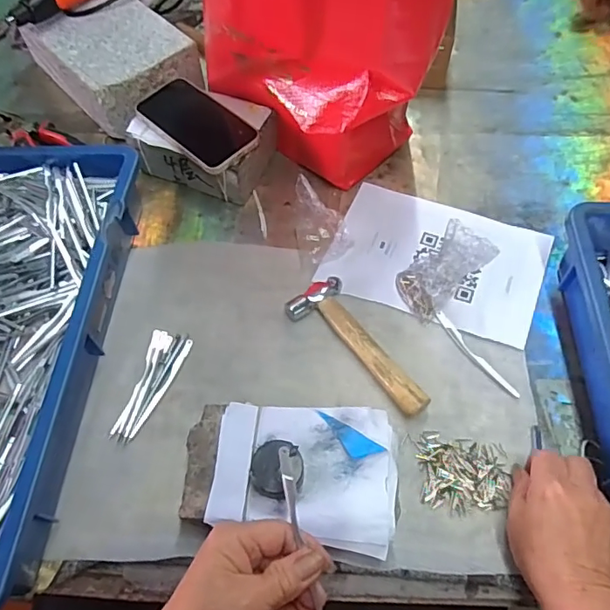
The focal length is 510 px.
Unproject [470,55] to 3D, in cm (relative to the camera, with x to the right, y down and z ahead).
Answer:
(22.4, -33.8, 68.9)

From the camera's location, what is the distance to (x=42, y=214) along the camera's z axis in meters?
0.495

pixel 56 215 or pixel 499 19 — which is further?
pixel 499 19

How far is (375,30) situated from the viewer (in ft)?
1.332

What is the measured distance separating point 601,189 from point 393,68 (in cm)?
28.2

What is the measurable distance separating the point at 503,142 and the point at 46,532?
61.7 cm

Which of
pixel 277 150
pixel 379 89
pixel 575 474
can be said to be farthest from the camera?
pixel 277 150

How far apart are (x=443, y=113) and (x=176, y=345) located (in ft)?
1.429

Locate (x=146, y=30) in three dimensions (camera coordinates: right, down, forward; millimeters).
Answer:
(-195, -336, 607)

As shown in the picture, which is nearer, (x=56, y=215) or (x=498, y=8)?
(x=56, y=215)

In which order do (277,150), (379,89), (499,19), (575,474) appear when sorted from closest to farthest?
(575,474) → (379,89) → (277,150) → (499,19)

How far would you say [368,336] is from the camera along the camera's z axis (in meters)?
0.475

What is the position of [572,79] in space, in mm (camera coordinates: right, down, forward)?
(337, -286, 651)

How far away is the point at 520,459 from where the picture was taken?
43.2 cm

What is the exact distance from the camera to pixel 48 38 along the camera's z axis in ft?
1.976

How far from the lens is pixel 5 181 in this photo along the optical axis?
51.6 cm

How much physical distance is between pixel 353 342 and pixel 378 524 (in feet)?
0.530

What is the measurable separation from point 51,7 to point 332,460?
62.8 cm

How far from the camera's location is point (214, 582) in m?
0.292

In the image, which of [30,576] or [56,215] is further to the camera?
[56,215]

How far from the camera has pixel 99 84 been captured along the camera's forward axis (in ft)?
1.861

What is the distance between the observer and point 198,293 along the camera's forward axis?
51.2cm

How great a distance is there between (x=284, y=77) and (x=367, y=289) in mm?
240
